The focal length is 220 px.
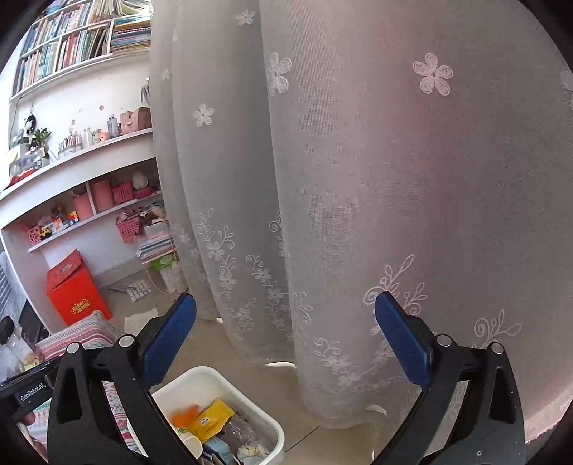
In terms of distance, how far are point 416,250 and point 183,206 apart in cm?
58.2

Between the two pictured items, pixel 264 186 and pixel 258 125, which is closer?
pixel 258 125

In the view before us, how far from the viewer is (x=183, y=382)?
30.5 cm

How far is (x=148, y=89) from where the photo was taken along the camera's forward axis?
72.8cm

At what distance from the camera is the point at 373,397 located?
280 millimetres

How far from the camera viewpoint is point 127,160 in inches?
25.23

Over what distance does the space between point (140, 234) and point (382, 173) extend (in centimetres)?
99.7

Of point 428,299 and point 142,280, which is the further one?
point 142,280

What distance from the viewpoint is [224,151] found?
32.8 cm

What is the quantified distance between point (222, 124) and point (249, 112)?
47mm

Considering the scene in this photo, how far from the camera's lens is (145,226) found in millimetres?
803

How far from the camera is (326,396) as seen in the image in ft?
0.937

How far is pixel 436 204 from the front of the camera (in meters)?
0.157

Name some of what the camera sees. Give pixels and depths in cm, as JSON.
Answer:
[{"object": "bin", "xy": [267, 422], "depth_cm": 24.2}]

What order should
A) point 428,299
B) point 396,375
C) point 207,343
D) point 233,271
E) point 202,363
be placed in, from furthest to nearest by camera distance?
point 207,343 > point 202,363 > point 233,271 > point 396,375 > point 428,299

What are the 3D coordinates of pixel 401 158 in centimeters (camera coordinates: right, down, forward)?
(9.0, -5.9, 14.9)

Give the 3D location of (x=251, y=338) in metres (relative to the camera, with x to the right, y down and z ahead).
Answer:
(-0.090, 0.264, 0.510)

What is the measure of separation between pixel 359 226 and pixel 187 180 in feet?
1.079
